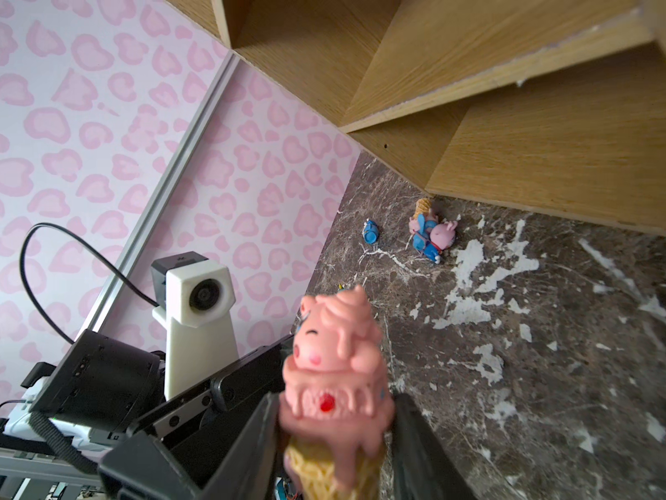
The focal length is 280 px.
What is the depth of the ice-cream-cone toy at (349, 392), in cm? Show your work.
Actual size ≈ 3.1 cm
Edge pixels: (282, 392), (388, 392)
Apparent size = 388 - 282 = 106 px
Distance = focal length × actual size / apparent size = 280 × 3.1 / 106 = 8.2 cm
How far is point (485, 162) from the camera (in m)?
0.325
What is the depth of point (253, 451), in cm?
6.8
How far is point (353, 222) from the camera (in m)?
0.641
